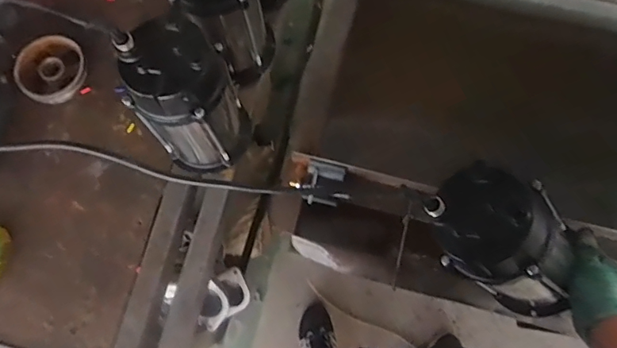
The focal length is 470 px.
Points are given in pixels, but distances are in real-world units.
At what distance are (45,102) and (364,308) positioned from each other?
1.10 m

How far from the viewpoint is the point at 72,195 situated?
0.77 m

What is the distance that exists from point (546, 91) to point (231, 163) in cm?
69.3

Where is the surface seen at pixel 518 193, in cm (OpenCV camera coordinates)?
(22.1, 1.9, 50.2)

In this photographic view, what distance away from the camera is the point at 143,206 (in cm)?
75.9

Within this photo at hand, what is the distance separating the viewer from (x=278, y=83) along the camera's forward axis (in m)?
1.73

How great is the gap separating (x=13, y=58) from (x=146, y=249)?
435mm

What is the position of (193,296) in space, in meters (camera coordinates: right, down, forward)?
(-0.173, 0.181, 0.715)

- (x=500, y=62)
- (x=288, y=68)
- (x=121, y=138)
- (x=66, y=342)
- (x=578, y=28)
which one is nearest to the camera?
(x=66, y=342)

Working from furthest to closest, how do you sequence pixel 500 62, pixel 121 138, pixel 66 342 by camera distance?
pixel 500 62 > pixel 121 138 > pixel 66 342

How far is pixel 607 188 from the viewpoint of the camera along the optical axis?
3.395 feet

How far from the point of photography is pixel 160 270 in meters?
0.74

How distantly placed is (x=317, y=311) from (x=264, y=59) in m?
0.94

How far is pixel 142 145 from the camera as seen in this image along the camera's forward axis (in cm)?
80.1

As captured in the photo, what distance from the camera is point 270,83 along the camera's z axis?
67.50 inches

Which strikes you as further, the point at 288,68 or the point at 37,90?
the point at 288,68

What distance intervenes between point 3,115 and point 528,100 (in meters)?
1.03

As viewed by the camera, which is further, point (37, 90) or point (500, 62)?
point (500, 62)

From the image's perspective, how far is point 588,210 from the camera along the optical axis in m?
1.08

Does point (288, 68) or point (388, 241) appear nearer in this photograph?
point (388, 241)

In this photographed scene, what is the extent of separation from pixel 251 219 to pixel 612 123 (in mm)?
973

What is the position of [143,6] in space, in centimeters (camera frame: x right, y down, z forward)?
(-31.7, -32.0, 87.8)

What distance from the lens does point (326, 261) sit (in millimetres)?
748
